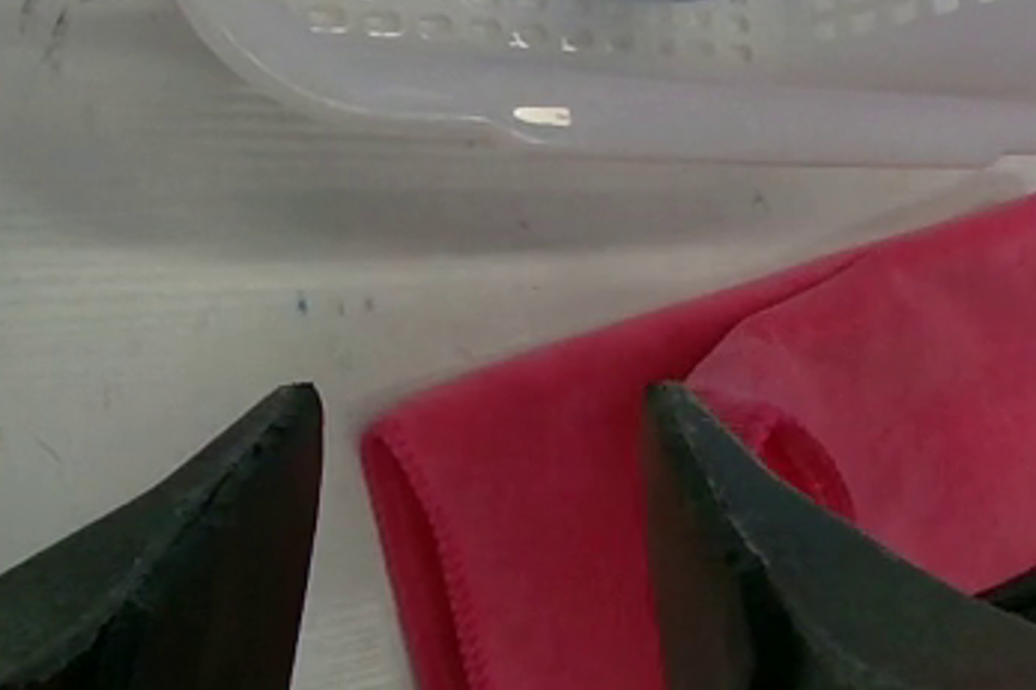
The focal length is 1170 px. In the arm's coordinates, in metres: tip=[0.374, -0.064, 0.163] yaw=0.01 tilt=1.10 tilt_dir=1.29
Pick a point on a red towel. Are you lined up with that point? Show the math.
Red towel: at (935, 380)
Where the gripper would land if lowered straight down: (190, 403)
Error right in the picture ≈ 0.243 m
Error up in the picture ≈ 0.010 m
Picture right, in the arm's axes = (cos(yaw), sin(yaw)) = (cos(0.01), sin(0.01)) = (1.000, 0.010)
Picture up, in the arm's axes = (-sin(yaw), cos(yaw)) = (-0.010, 1.000)
Move = error right × picture right + error up × picture up = 0.243 × (1.000, 0.010) + 0.010 × (-0.010, 1.000) = (0.243, 0.012) m
Goal = tip + move = (0.374, -0.064) + (0.243, 0.012) = (0.617, -0.052) m
Length of the move = √(0.243² + 0.012²) = 0.243 m
Lined up (within 0.02 m)? 0.243 ≥ 0.02, so no
